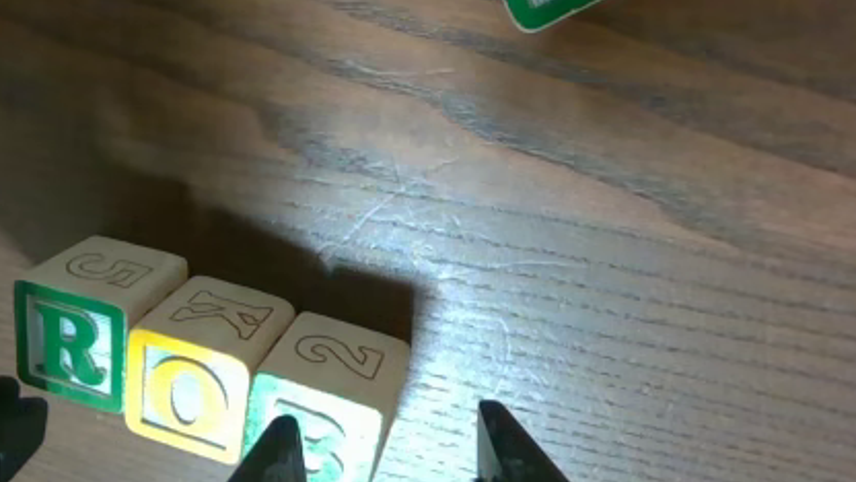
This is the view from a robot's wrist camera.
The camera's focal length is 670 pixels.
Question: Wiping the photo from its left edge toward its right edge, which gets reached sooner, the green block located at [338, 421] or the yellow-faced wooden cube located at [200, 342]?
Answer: the yellow-faced wooden cube

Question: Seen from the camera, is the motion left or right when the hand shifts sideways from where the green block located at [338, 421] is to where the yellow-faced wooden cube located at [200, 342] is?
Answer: left

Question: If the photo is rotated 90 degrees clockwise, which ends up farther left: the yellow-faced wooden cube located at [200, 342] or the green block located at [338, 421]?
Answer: the green block

